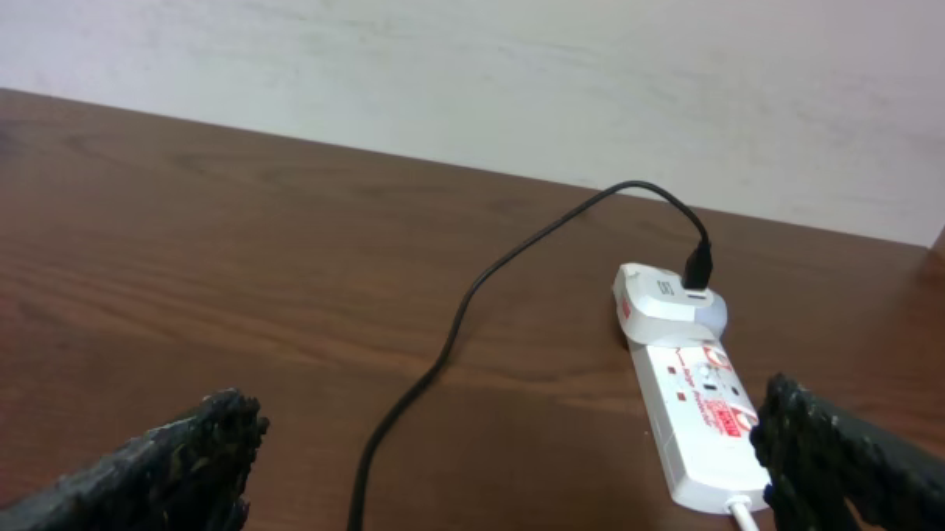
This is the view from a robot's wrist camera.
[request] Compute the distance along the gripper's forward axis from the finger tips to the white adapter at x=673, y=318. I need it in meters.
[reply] 0.215
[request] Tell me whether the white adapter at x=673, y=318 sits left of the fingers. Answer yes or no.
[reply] no
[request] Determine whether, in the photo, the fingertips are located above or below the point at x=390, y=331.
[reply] below
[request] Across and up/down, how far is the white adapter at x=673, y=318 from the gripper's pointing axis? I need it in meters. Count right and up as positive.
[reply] [0.118, -0.111]
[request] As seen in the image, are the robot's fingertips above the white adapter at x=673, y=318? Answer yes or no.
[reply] no
